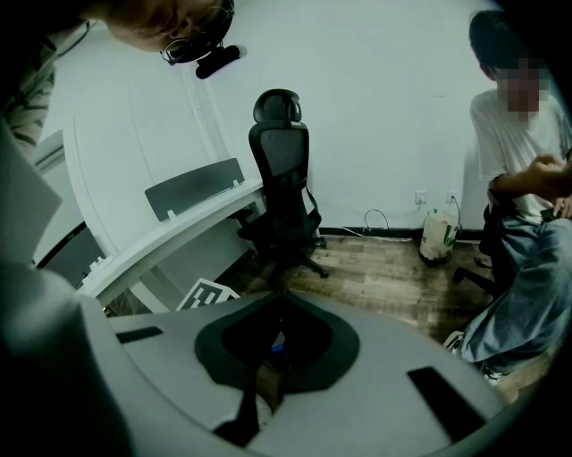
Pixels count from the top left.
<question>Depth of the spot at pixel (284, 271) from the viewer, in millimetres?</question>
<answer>1133 mm</answer>
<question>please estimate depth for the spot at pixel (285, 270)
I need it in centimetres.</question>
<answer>114.2 cm</answer>
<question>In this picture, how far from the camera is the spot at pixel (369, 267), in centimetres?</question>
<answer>87.4 cm</answer>
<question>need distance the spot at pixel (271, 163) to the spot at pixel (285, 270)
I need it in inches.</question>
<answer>34.5 in</answer>
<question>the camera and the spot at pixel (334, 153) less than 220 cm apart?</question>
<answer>yes</answer>
